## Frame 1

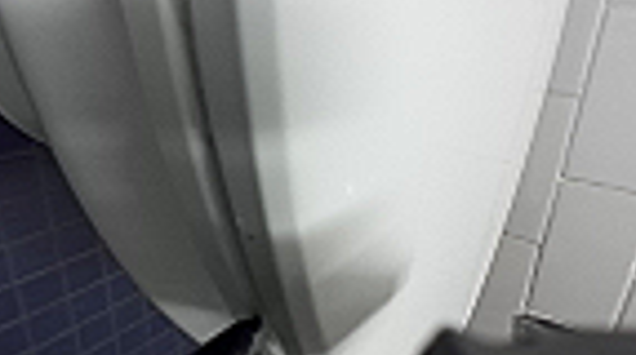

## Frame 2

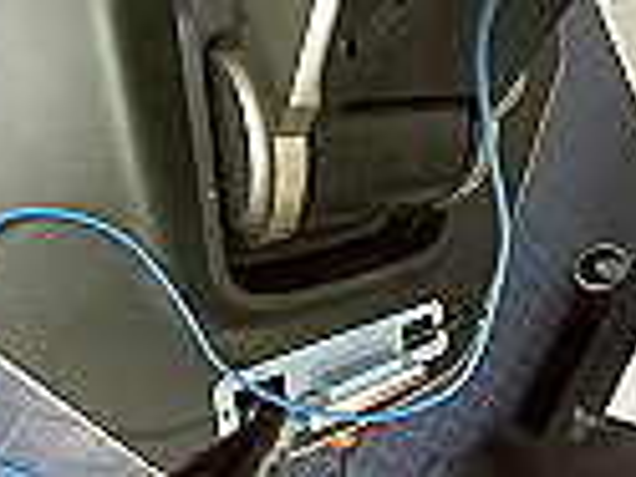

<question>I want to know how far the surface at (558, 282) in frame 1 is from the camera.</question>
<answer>About 0.434 m.</answer>
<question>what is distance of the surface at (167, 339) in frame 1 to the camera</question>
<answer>About 0.665 m.</answer>
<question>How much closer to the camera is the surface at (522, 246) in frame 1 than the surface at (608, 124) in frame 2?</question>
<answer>0.706 m.</answer>
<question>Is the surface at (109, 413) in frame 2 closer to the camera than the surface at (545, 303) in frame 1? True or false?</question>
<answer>True.</answer>
